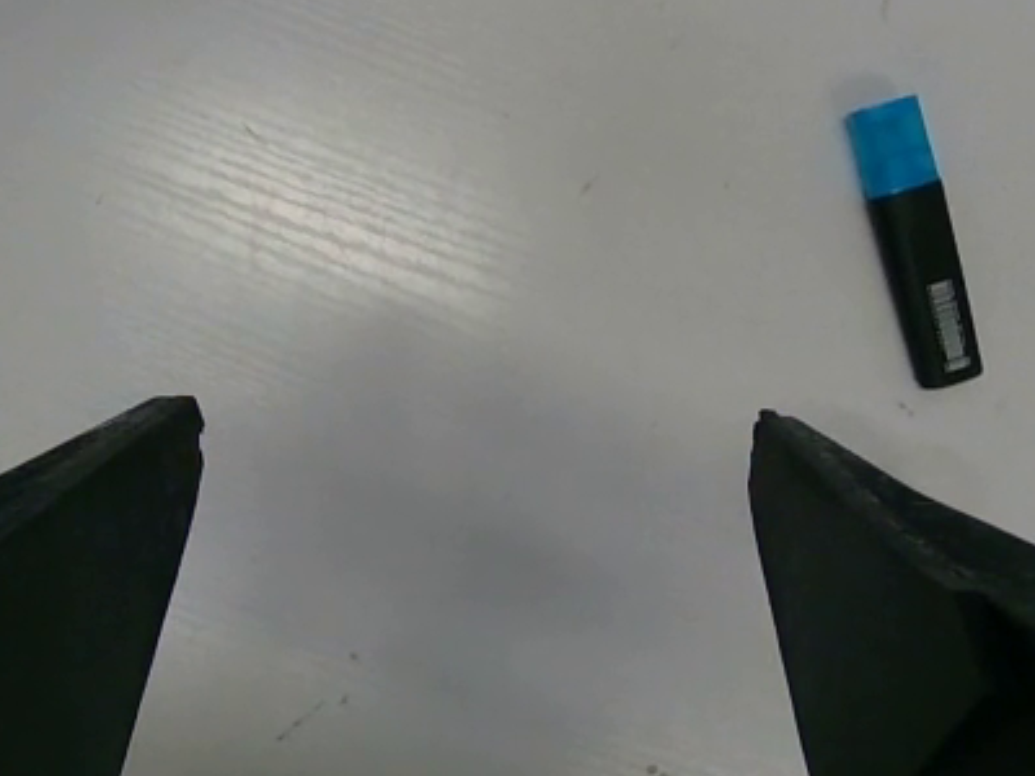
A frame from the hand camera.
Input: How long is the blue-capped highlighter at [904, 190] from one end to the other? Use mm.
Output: 103mm.
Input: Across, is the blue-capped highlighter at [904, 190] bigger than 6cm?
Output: No.
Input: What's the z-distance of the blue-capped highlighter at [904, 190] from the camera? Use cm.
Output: 35.9cm.
